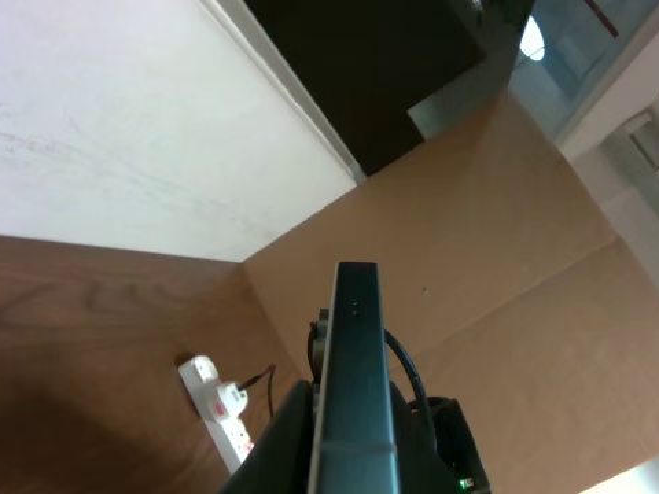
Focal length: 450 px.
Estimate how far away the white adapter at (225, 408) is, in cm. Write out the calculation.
Physical size ≈ 6.7 cm
Edges: (204, 420), (246, 397)
Apparent size = √((246 − 204)² + (420 − 397)²) = 48 px
Distance = focal length × physical size ÷ apparent size = 450 × 6.7 ÷ 48 = 62.8 cm
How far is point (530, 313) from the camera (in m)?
0.961
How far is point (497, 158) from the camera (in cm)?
99.6
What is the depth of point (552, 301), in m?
0.953
